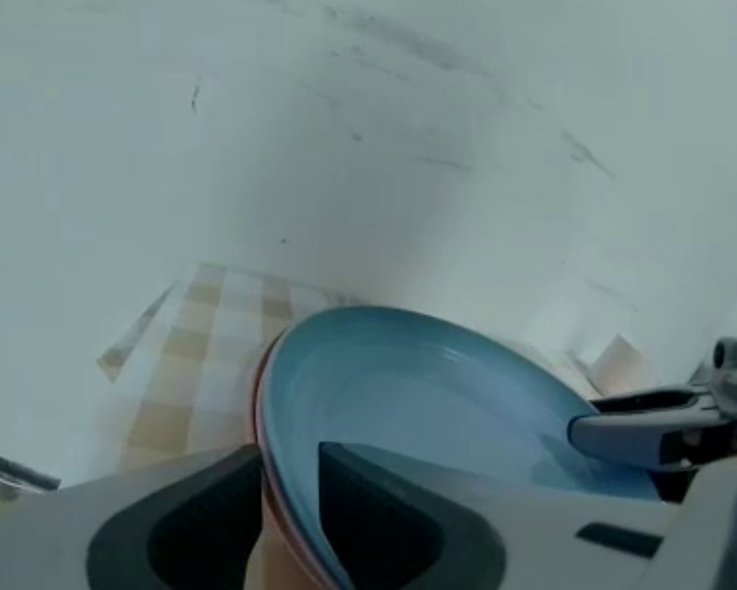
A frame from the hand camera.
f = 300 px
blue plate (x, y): (442, 406)
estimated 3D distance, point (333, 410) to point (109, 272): 31.0 cm.
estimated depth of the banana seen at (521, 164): No banana visible.
